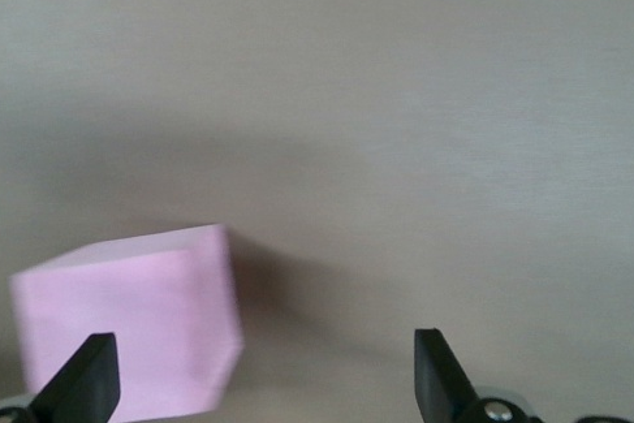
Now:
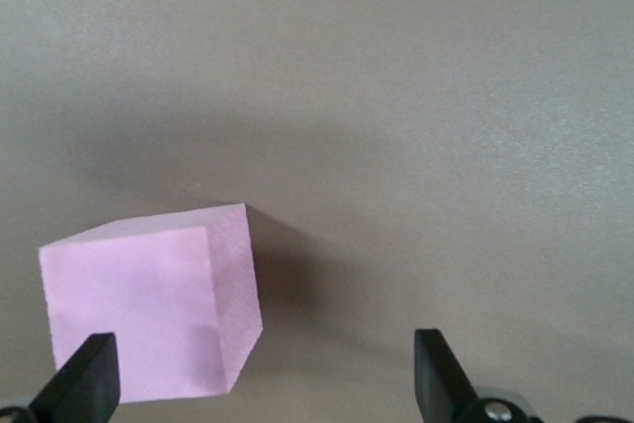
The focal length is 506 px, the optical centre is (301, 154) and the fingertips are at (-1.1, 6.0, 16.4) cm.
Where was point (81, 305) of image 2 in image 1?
[57, 331]
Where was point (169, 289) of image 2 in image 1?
[151, 311]
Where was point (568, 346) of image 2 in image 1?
[556, 349]
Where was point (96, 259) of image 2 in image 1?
[74, 284]
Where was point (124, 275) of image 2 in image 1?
[103, 299]
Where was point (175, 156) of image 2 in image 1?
[149, 179]
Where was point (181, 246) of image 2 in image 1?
[162, 269]
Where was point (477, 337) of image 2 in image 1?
[462, 344]
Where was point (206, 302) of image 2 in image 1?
[188, 323]
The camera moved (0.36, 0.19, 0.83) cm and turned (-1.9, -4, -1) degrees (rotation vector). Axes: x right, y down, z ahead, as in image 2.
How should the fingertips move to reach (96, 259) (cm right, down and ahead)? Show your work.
Match in image 1: (74, 284)
Lens distortion: small
With the camera's turn undone = (74, 284) rotated by (1.9, 4, 1) degrees = (115, 259)
Disparity in x = 115 - 96 = 19 px
Pixels from centre = 115 - 301 = -186 px
Depth = (focal length × move right - pixels from centre × move ahead) / disparity = (506 × 0.36 - (-186) × 0.83) / 19 = (182.16 - (-154.38)) / 19 = 336.54 / 19 = 17.7 cm
Right of the camera = (x - centre x) × depth / focal length = (96 - 301) × 17.7 / 506 = -7.2 cm
Down from the camera = (y - centre y) × depth / focal length = (259 - 154) × 17.7 / 506 = 3.7 cm
From the fingertips = (right, down, depth) - fingertips = (-7.2, 3.7, 17.7) - (-1.1, 6.0, 16.4) = (-6.1, -2.3, 1.3) cm
Would closing now pinch that exact spot? no
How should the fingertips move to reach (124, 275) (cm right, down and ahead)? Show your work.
Match in image 1: (103, 299)
Lens distortion: small
With the camera's turn undone = (103, 299) rotated by (1.9, 4, 1) degrees = (142, 275)
Disparity in x = 142 - 124 = 18 px
Pixels from centre = 142 - 301 = -159 px
Depth = (focal length × move right - pixels from centre × move ahead) / disparity = (506 × 0.36 - (-159) × 0.83) / 18 = (182.16 - (-131.97)) / 18 = 314.13 / 18 = 17.5 cm
Right of the camera = (x - centre x) × depth / focal length = (124 - 301) × 17.5 / 506 = -6.1 cm
Down from the camera = (y - centre y) × depth / focal length = (275 - 154) × 17.5 / 506 = 4.2 cm
From the fingertips = (right, down, depth) - fingertips = (-6.1, 4.2, 17.5) - (-1.1, 6.0, 16.4) = (-5.0, -1.8, 1.1) cm
Would closing now pinch that exact spot? no
